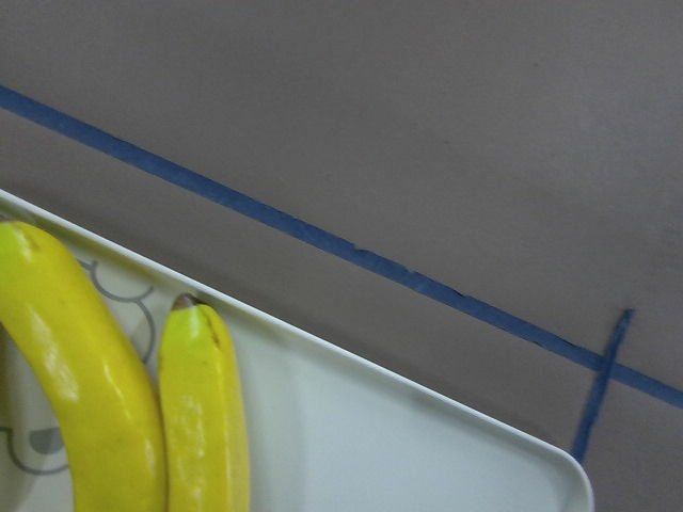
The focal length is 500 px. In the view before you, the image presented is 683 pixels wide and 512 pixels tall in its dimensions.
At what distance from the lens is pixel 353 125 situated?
286 mm

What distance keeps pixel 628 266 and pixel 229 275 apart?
248mm

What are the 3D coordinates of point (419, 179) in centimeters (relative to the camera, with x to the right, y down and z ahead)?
(4.6, -4.6, 29.1)

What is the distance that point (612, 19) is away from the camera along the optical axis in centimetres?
32.9

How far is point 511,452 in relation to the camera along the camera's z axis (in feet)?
0.930

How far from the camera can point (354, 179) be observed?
283 mm

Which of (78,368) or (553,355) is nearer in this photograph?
(78,368)

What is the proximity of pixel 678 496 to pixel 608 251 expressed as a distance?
163 millimetres

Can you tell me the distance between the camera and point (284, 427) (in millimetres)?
259

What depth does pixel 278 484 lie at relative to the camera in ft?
0.840

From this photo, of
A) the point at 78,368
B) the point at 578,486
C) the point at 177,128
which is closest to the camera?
the point at 78,368

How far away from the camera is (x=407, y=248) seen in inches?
11.26

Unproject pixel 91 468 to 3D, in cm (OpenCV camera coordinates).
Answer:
(-10.3, 8.6, 20.2)

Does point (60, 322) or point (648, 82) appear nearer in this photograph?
point (60, 322)

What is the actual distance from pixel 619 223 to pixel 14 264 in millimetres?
334

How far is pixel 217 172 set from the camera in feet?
0.877

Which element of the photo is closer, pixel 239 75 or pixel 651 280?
pixel 239 75

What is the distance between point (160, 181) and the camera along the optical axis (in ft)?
0.855

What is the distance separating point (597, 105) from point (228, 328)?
269 millimetres

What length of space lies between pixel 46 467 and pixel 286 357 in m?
0.121

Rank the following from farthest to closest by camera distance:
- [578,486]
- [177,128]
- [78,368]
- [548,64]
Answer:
[548,64] → [578,486] → [177,128] → [78,368]

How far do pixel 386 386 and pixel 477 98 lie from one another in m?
0.181

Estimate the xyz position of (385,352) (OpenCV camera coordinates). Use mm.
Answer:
(24, 52, 278)
